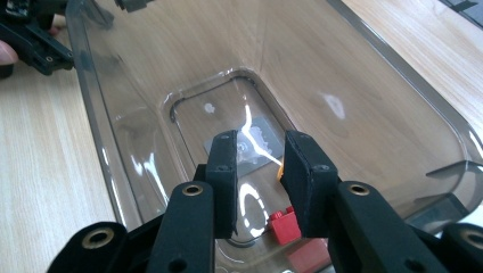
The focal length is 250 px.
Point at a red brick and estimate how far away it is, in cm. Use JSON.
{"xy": [285, 224], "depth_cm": 18.8}
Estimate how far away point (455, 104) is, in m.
0.271
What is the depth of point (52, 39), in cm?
25.3
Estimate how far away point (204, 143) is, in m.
0.255
